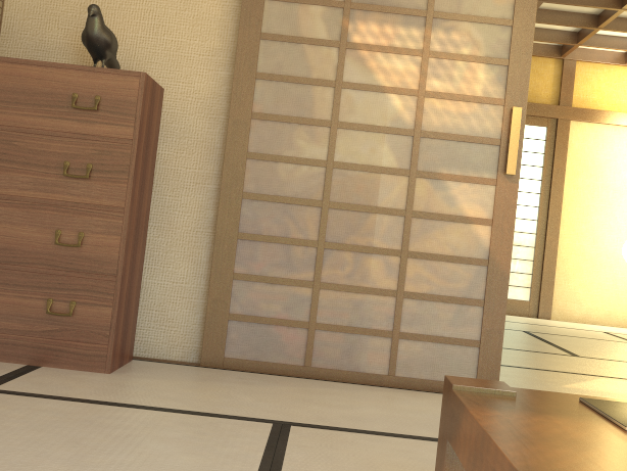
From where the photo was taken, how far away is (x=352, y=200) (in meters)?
4.04

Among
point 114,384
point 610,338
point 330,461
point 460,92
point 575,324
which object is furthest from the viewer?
point 575,324

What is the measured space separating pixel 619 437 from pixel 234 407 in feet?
6.09

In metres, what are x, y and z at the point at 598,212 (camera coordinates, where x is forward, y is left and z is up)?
(9.99, -3.17, 0.26)

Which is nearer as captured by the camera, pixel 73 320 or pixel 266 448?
pixel 266 448

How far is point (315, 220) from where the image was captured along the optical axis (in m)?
4.04

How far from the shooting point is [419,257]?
13.2 ft

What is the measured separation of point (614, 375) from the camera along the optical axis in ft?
17.5

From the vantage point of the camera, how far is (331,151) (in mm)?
4033

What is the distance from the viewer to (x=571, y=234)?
32.8 ft

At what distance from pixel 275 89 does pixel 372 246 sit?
32.6 inches

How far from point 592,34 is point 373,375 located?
5.99 m

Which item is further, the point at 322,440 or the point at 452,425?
the point at 322,440

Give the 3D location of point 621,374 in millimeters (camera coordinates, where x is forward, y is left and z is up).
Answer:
(5428, -1846, -831)

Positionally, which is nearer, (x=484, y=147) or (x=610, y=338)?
(x=484, y=147)

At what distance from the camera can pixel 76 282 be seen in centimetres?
357

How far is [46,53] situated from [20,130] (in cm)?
73

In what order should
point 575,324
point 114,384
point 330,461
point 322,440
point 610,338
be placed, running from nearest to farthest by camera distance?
point 330,461 → point 322,440 → point 114,384 → point 610,338 → point 575,324

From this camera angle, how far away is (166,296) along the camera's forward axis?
13.6 feet

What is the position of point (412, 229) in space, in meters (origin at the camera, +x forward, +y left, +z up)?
(4.03, -0.44, 0.03)

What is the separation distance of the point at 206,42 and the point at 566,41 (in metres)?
6.11

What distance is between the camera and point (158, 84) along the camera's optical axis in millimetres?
3837

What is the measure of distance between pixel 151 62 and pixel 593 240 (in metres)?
7.04
